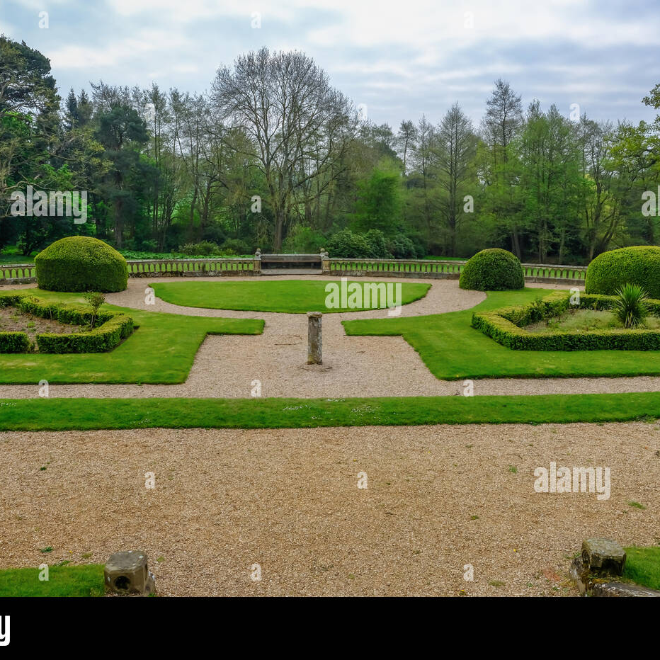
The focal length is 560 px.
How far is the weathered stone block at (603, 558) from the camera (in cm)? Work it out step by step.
Edge pixels: (580, 555), (626, 555)
True size ~ 36.6 cm
Size in pixels = 626 - 580 = 46 px
Distance from the camera = focal length * true size / size in pixels = 560 * 36.6 / 46 = 445.6 cm
